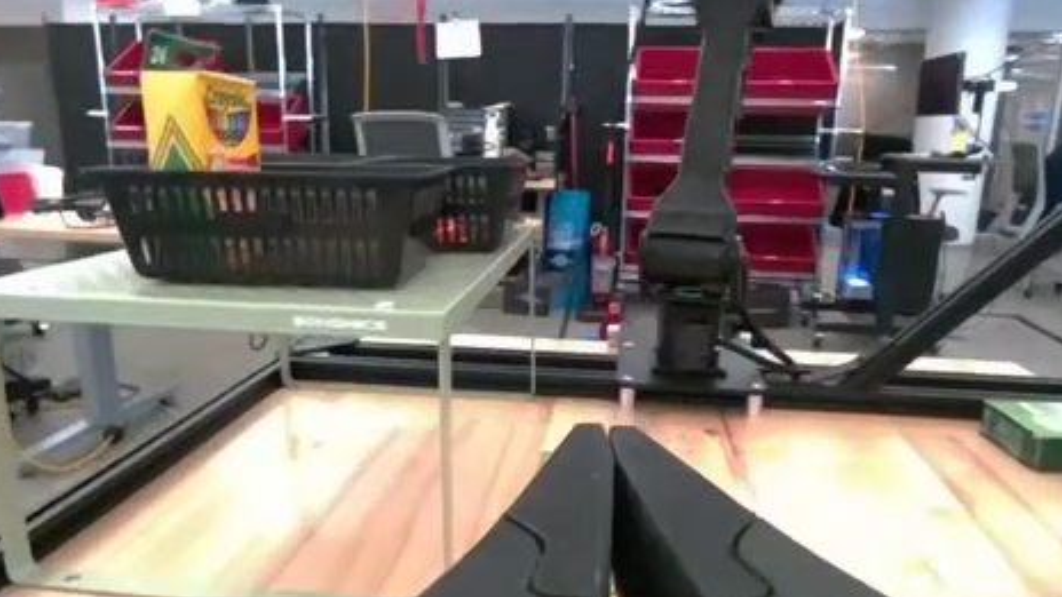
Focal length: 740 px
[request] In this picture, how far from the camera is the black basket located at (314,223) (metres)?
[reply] 0.337
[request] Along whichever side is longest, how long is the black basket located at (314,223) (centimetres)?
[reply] 15.0
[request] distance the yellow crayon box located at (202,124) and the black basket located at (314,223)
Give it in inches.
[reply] 3.0
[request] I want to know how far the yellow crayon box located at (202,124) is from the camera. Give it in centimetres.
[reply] 34.9
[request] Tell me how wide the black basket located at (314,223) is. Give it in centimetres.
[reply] 5.4
